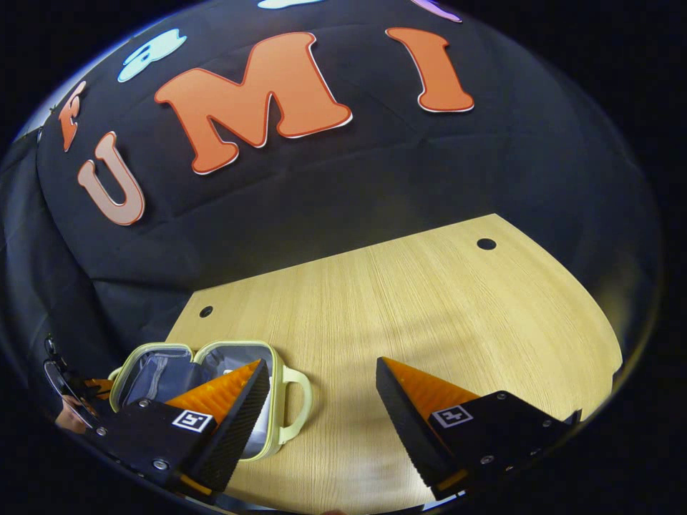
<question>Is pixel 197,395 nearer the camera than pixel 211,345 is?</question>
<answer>yes</answer>
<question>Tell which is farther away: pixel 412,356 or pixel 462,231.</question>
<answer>The farther one is pixel 462,231.</answer>
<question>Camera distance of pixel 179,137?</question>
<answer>348 millimetres or so.</answer>
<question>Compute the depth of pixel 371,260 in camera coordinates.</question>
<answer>Roughly 627 millimetres from the viewpoint.</answer>
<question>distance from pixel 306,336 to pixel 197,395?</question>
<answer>Around 394 millimetres.</answer>
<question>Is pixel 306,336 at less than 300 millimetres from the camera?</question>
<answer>no</answer>
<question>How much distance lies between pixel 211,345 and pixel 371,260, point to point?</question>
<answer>Around 470 millimetres, point to point.</answer>
